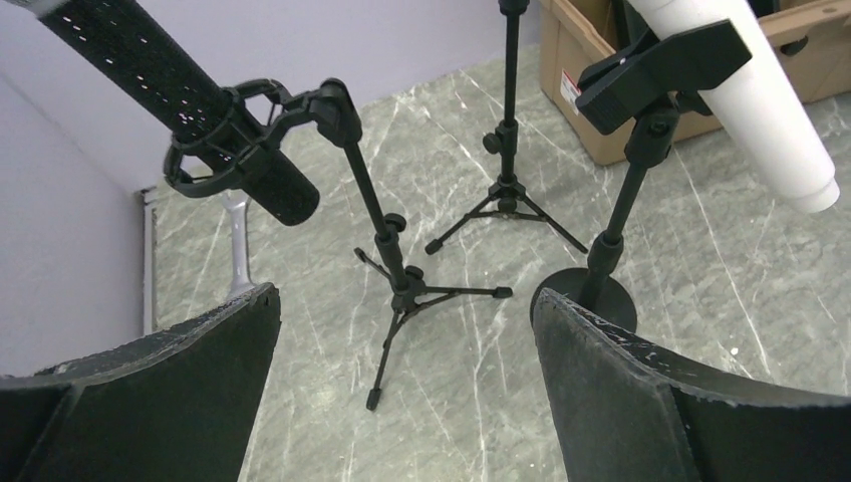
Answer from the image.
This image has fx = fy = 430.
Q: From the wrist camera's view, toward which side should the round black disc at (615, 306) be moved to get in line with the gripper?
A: Left.
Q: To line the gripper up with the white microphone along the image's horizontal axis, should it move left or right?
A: Right.
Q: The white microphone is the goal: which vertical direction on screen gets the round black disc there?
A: Up.
